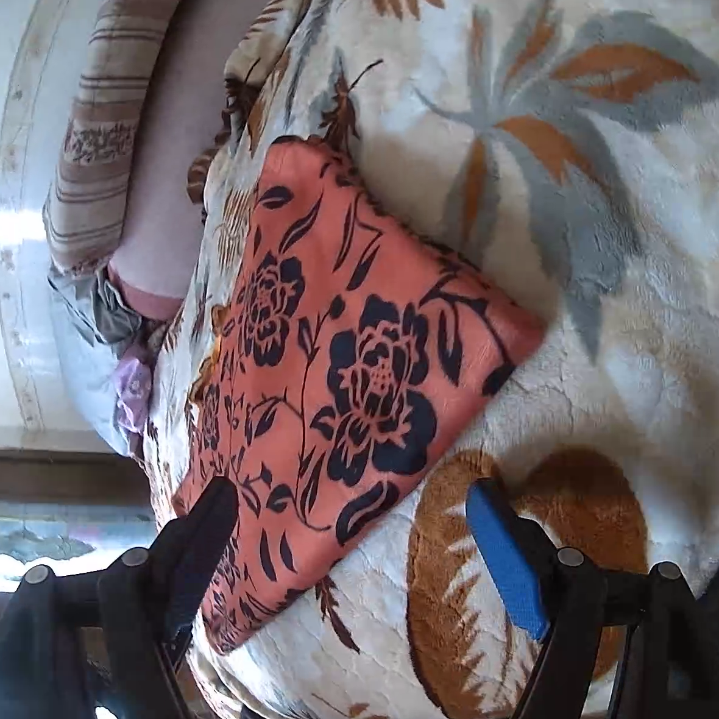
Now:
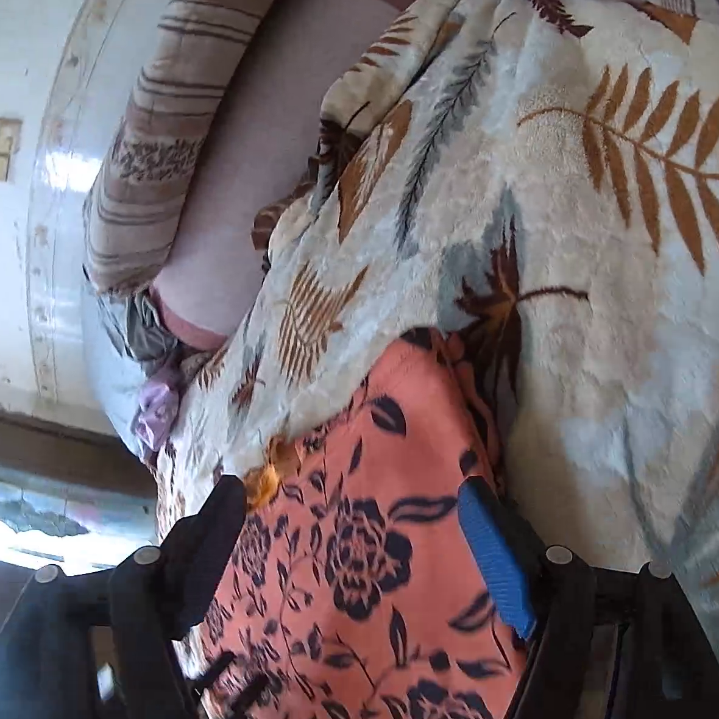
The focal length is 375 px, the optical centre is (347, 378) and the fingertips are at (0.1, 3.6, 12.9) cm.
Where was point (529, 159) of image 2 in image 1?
[342, 23]
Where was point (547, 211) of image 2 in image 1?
[354, 40]
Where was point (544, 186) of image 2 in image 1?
[351, 30]
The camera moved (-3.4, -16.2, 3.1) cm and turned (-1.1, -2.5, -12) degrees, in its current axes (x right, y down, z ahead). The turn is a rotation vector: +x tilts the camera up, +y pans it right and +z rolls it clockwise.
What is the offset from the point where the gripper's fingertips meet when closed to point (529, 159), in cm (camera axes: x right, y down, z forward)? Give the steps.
In image 1: (342, 23)
Lens distortion: too large to triangulate
Estimated depth ~ 16.2 cm
Right of the camera ~ 10.0 cm
Down from the camera ~ -12.0 cm
Offset = (right, down, depth) - fingertips = (10.0, -12.0, 16.2) - (0.1, 3.6, 12.9) = (9.9, -15.6, 3.3) cm
Between the fingers? no
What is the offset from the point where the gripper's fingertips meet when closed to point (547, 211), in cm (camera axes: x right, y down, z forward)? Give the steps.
In image 1: (354, 40)
Lens distortion: too large to triangulate
Estimated depth ~ 15.6 cm
Right of the camera ~ 10.1 cm
Down from the camera ~ -8.5 cm
Offset = (right, down, depth) - fingertips = (10.1, -8.5, 15.6) - (0.1, 3.6, 12.9) = (10.0, -12.1, 2.7) cm
Between the fingers? no
